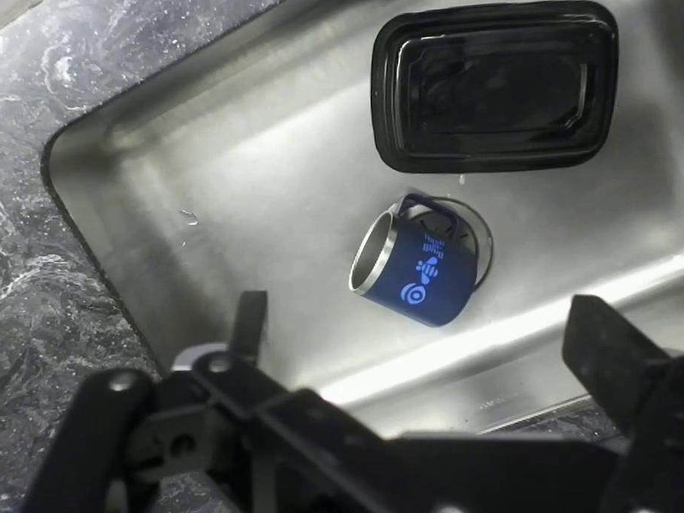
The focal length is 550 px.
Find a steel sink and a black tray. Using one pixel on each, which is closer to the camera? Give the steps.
Steel sink: pixel (259, 175), depth: about 57.3 cm
Black tray: pixel (498, 94), depth: about 48.7 cm
Compare the depths: 48.7 < 57.3
Closer to the camera: black tray
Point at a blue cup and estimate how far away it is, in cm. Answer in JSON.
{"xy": [420, 273], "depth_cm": 51.0}
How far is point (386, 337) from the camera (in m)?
0.623
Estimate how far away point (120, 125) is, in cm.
54.6
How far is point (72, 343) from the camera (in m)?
0.494
